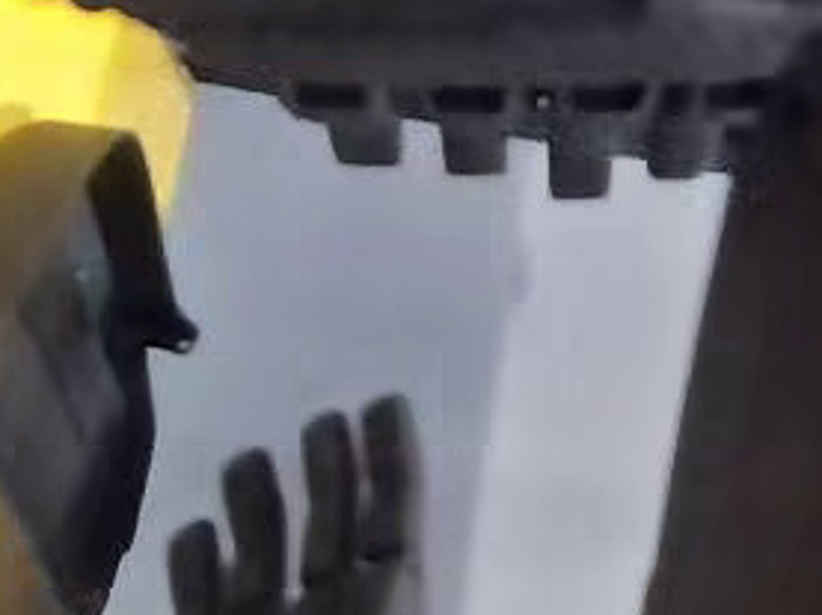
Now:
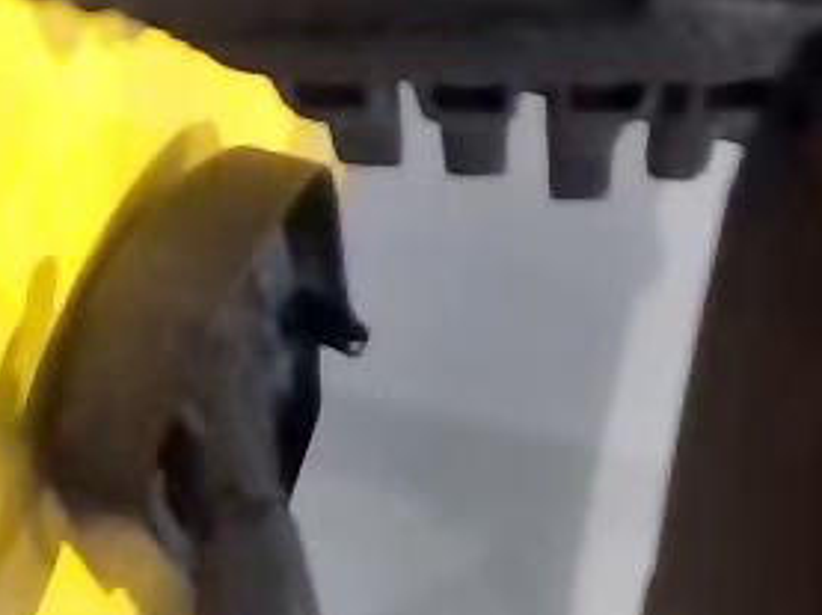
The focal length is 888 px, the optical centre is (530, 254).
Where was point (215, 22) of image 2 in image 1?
on the gripper
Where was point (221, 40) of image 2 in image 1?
on the gripper
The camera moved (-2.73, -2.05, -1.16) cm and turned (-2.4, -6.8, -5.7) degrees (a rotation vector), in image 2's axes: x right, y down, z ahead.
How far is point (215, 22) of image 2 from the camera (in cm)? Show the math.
Same point in image 1: it moves with the camera, so can't triangulate
Estimated depth ≈ 6.6 cm
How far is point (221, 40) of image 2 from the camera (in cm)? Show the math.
Same point in image 1: it moves with the camera, so can't triangulate
Estimated depth ≈ 7.0 cm
